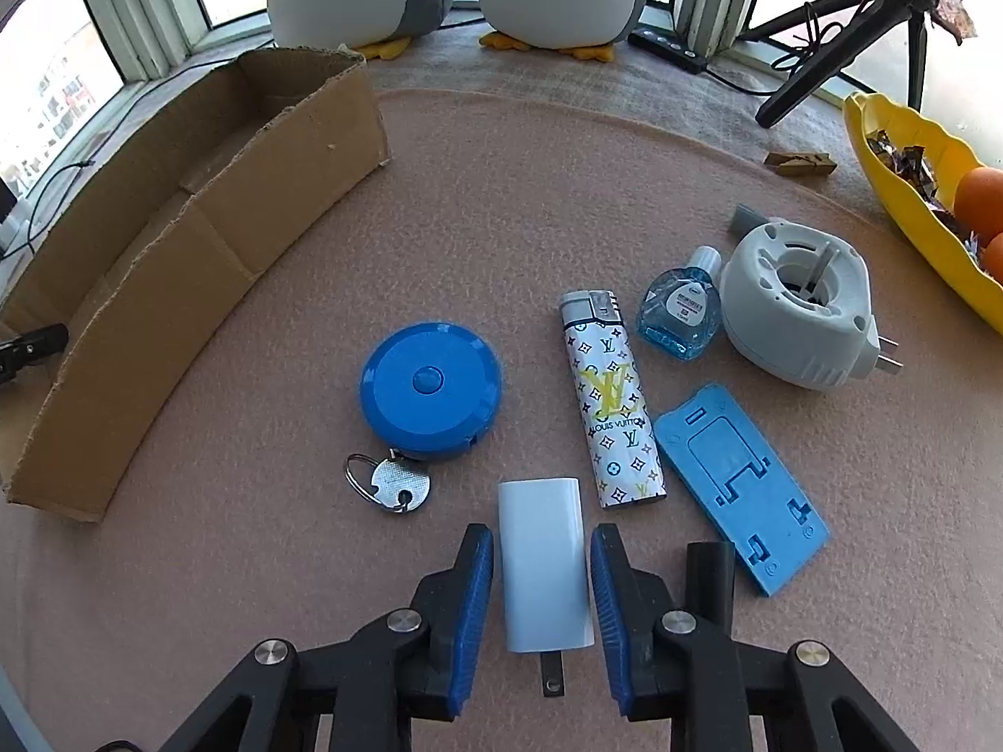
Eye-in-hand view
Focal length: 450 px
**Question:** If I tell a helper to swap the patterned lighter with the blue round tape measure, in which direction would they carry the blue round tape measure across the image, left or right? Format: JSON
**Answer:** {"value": "right"}

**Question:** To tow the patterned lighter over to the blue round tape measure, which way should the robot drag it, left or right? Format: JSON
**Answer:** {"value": "left"}

